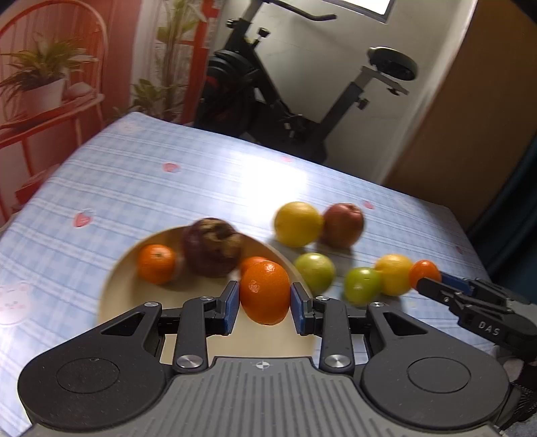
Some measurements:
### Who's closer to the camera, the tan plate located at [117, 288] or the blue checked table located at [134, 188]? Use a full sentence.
For the tan plate located at [117, 288] versus the blue checked table located at [134, 188], closer to the camera is the tan plate.

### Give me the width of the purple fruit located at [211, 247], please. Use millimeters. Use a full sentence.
Width-wise, the purple fruit located at [211, 247] comes in at 55 millimeters.

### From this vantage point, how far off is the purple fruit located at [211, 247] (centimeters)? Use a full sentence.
The z-distance from the camera to the purple fruit located at [211, 247] is 21.5 centimeters.

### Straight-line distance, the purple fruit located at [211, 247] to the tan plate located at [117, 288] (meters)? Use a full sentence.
The distance separating the purple fruit located at [211, 247] and the tan plate located at [117, 288] is roughly 0.096 meters.

